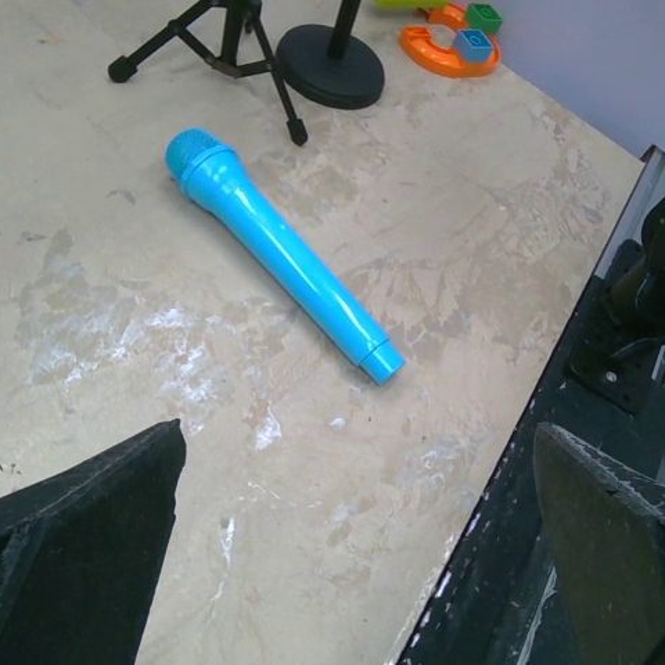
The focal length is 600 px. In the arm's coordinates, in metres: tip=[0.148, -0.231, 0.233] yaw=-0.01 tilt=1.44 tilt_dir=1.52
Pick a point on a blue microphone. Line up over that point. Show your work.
Blue microphone: pixel (202, 162)
Going straight down, the gripper lands at: (246, 601)
Offset right in the image ≈ -0.073 m
Offset up in the image ≈ 0.274 m
Image right, in the arm's axes = (cos(yaw), sin(yaw)) = (cos(-0.01), sin(-0.01)) = (1.000, -0.010)
Image up, in the arm's axes = (-sin(yaw), cos(yaw)) = (0.010, 1.000)
Move = offset right · image right + offset up · image up = -0.073 · (1.000, -0.010) + 0.274 · (0.010, 1.000) = (-0.070, 0.275) m
Target = tip + move = (0.148, -0.231) + (-0.070, 0.275) = (0.078, 0.044) m
Length of the move = √((-0.070)² + 0.275²) = 0.284 m
Already lined up (within 0.02 m)? 0.284 ≥ 0.02, so no
